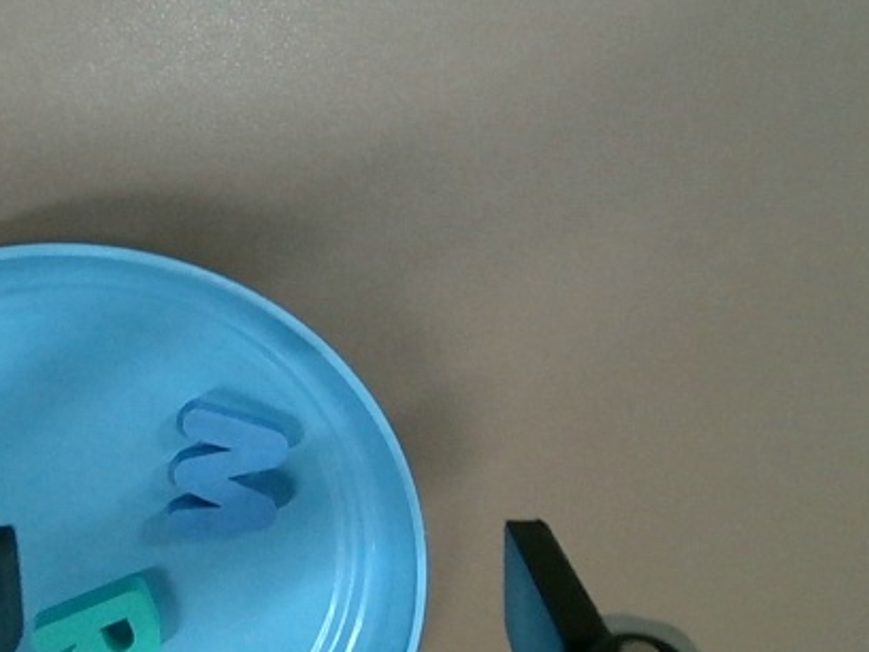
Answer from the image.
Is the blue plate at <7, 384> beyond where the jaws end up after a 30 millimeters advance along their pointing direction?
Yes

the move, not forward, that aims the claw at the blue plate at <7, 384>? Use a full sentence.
Before approaching the blue plate at <7, 384>, the arm must first move 74 millimeters to the left and 11 millimeters up.

